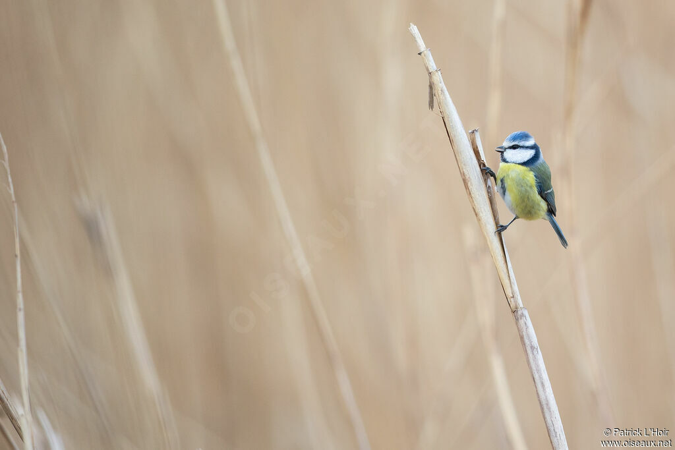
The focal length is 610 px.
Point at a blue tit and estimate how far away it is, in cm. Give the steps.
Location: (525, 181)
Opposite edges: (509, 136), (565, 248)
Size in pixels = √((565 − 509)² + (248 − 136)²) = 125 px
True size ≈ 11.0 cm
Depth = focal length × true size / size in pixels = 610 × 11.0 / 125 = 53.7 cm
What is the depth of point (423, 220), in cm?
70.0
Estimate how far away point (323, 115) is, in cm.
72.1
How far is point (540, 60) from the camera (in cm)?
73.2
